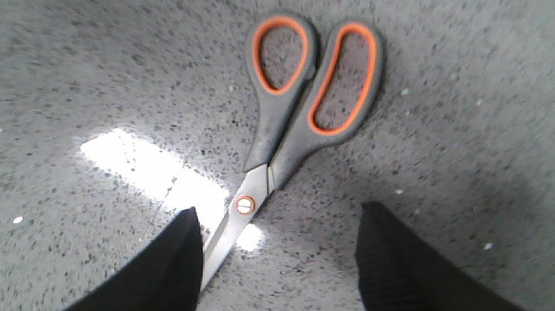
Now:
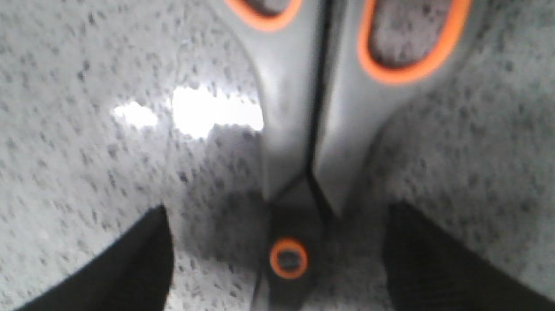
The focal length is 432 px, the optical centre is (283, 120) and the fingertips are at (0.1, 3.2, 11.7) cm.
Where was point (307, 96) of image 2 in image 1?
[279, 128]
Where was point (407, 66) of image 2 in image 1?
[328, 130]
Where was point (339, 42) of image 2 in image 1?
[300, 110]
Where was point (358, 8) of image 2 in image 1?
[313, 97]
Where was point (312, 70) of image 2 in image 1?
[285, 117]
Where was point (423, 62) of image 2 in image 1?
[335, 129]
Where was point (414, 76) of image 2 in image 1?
[329, 134]
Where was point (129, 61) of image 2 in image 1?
[200, 88]
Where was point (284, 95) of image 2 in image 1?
[269, 124]
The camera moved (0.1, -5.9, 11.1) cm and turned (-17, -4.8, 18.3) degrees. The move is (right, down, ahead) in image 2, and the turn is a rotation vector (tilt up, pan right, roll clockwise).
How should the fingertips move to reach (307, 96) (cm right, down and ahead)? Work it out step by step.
Same point in image 1: (279, 128)
Lens distortion: small
Without the rotation = (279, 128) rotated by (17, 4.8, -18.3) degrees = (297, -6)
Parallax in y = -6 - 96 = -102 px
Pixels from centre = -6 - 120 = -126 px
Depth = (focal length · move down - pixels from centre · move ahead) / parallax = (432 · (-5.9) - (-126) · 11.1) / (-102) = (-2548.8 - (-1398.6)) / (-102) = -1150.2 / (-102) = 11.3 cm
Right of the camera = (x - centre x) · depth / focal length = (307 - 283) · 11.3 / 432 = 0.6 cm
Down from the camera = (y - centre y) · depth / focal length = (96 - 120) · 11.3 / 432 = -0.6 cm
Offset = (right, down, depth) - fingertips = (0.6, -0.6, 11.3) - (0.1, 3.2, 11.7) = (0.5, -3.8, -0.4) cm
Would closing now pinch that exact spot? no
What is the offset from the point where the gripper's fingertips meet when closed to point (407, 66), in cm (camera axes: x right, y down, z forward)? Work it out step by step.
Same point in image 1: (328, 130)
Lens distortion: small
Without the rotation = (328, 130) rotated by (17, 4.8, -18.3) degrees = (347, -22)
Parallax in y = -22 - 66 = -88 px
Pixels from centre = -22 - 120 = -142 px
Depth = (focal length · move down - pixels from centre · move ahead) / parallax = (432 · (-5.9) - (-142) · 11.1) / (-88) = (-2548.8 - (-1576.2)) / (-88) = -972.6 / (-88) = 11.1 cm
Right of the camera = (x - centre x) · depth / focal length = (407 - 283) · 11.1 / 432 = 3.2 cm
Down from the camera = (y - centre y) · depth / focal length = (66 - 120) · 11.1 / 432 = -1.4 cm
Offset = (right, down, depth) - fingertips = (3.2, -1.4, 11.1) - (0.1, 3.2, 11.7) = (3.1, -4.6, -0.6) cm
Would closing now pinch that exact spot? no
